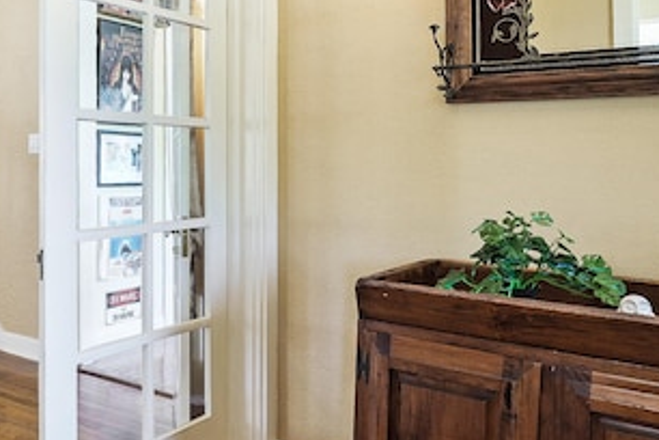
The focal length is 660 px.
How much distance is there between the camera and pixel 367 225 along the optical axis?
2.28 meters

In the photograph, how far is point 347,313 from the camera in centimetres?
235

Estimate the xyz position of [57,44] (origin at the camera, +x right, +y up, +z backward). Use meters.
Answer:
(-0.74, 0.48, -1.68)

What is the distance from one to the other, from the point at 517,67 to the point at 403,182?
495 mm

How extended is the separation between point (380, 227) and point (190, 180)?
0.66m

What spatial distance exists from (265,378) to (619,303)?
124 cm

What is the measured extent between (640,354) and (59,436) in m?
1.42

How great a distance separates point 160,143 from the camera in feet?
6.84

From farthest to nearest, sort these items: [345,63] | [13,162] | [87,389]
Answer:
1. [13,162]
2. [345,63]
3. [87,389]

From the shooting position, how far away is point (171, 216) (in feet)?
7.07

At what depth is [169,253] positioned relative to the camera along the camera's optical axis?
2.17m

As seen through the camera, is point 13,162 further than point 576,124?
Yes

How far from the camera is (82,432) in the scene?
1888mm

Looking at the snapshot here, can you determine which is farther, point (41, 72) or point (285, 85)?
point (285, 85)

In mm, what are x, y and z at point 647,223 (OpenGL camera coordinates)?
(829, 1, -1898)

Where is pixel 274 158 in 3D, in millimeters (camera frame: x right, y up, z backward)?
(-202, 223, -2345)

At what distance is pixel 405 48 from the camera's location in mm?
2144

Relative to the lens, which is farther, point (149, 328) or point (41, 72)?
point (149, 328)

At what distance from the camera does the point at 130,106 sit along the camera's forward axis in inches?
76.9

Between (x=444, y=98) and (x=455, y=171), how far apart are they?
229 millimetres

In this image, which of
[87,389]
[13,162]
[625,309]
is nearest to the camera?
[625,309]

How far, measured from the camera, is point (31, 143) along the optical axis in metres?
3.50

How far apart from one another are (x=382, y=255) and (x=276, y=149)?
1.72ft
